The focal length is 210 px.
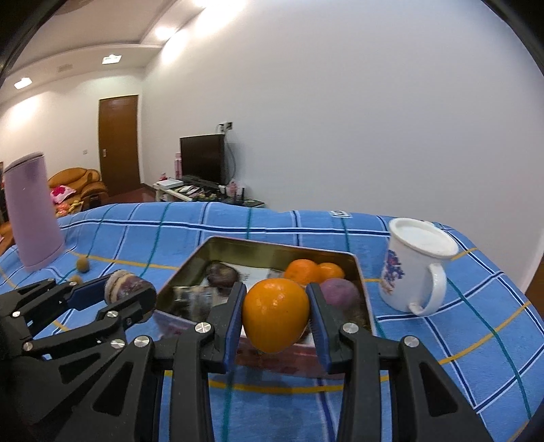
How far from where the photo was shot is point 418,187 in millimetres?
897

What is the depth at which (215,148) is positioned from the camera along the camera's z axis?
163.9 centimetres

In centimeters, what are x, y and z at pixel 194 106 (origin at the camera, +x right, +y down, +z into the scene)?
(-90.3, -143.2, 190.3)

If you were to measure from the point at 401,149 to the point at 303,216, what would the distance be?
3.073 feet

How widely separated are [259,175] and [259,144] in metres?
0.253

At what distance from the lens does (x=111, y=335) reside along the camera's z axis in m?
0.075

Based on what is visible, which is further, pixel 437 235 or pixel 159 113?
pixel 159 113

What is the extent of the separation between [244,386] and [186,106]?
2.699m

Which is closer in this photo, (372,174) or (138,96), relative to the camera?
(372,174)

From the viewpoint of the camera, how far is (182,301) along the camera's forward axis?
0.183m

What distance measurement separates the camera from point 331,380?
14.8 cm

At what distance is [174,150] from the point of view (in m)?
2.423

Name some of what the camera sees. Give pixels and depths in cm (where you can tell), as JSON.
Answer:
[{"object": "purple round fruit", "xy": [340, 292], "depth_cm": 18.4}, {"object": "dark brown fruit", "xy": [222, 274], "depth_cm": 23.7}, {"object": "tall pink jug", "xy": [32, 210]}, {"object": "big orange", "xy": [275, 315], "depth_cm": 9.3}]

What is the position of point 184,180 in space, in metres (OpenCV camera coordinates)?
(-0.990, -0.592, 2.099)

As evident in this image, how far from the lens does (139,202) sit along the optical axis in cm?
305.8

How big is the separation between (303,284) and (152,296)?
15.3cm

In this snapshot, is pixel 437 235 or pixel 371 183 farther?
pixel 371 183

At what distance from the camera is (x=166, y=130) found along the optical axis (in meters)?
2.475
